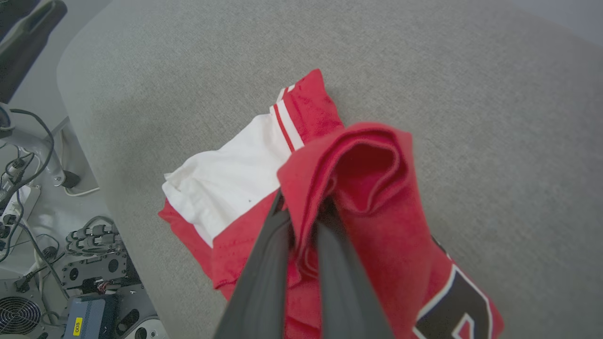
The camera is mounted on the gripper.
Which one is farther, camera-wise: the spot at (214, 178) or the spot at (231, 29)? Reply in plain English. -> The spot at (231, 29) is the more distant one.
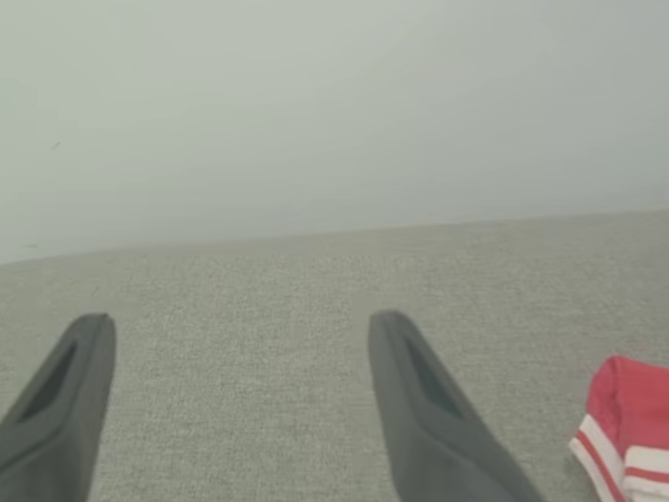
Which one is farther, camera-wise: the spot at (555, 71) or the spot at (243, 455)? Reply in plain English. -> The spot at (555, 71) is the more distant one.
